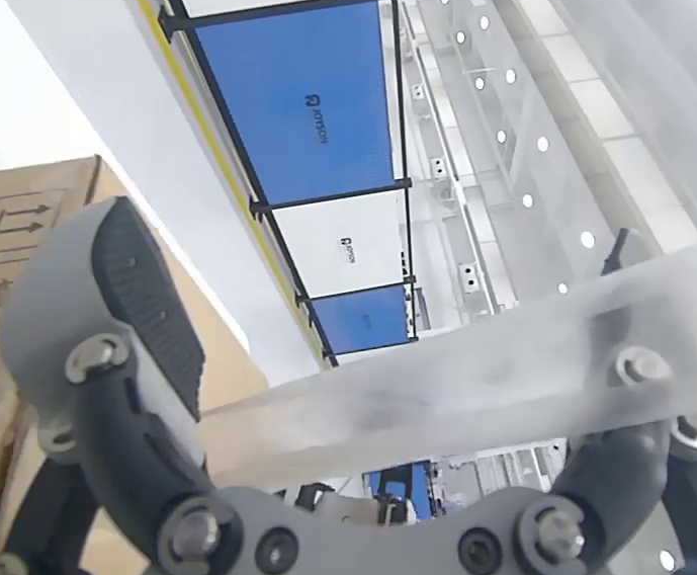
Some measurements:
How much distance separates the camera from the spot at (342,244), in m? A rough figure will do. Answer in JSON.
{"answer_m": 3.94}
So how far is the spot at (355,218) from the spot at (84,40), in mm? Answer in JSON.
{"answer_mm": 2315}
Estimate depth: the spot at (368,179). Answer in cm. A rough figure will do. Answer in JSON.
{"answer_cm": 334}
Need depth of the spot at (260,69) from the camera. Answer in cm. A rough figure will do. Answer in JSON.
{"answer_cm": 252}
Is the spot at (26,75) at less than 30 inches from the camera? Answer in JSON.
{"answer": true}
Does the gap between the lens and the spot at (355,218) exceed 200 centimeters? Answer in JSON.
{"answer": true}
